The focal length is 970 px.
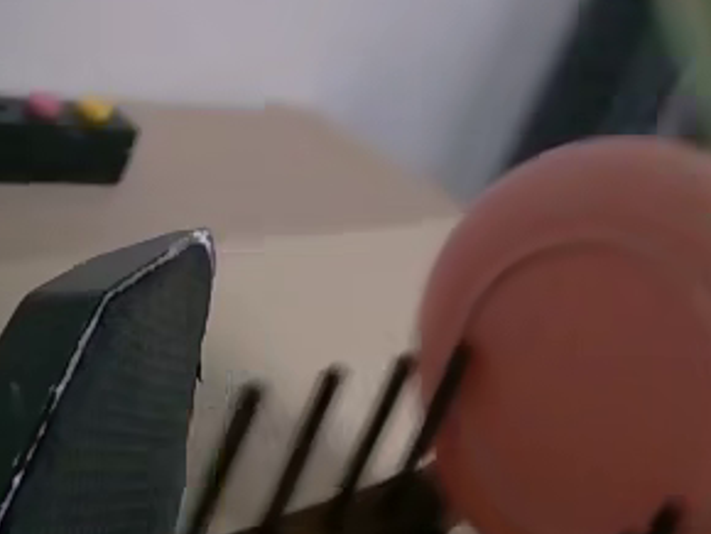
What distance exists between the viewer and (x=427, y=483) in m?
0.395

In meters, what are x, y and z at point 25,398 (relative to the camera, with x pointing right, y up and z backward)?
(-0.022, -0.009, -0.069)

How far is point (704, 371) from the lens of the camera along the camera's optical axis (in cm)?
28.1

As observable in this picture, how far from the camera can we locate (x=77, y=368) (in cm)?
7.1

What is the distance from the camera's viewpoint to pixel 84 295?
7.9 centimetres

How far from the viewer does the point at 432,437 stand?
377mm

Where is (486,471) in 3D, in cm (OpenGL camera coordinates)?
(4.9, -7.5, -36.4)

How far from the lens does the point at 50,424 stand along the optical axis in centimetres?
6.7

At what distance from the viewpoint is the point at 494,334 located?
340 millimetres

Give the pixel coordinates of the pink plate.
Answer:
(641,393)

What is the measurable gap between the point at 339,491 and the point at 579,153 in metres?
0.155

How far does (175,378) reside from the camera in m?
0.095
